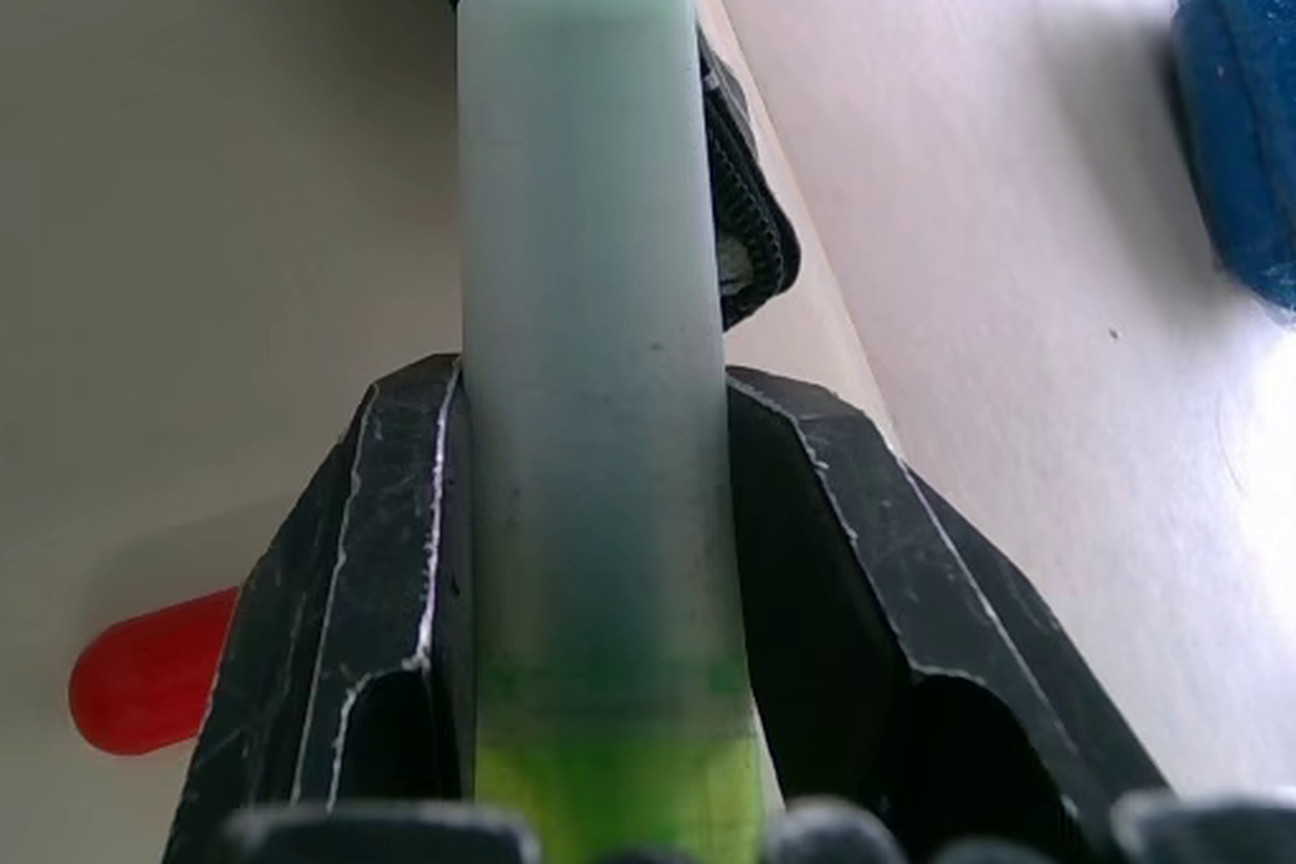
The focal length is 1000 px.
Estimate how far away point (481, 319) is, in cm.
8.6
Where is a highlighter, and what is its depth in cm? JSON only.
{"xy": [587, 362], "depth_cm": 8.3}
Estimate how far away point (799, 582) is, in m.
0.070
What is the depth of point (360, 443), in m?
0.076
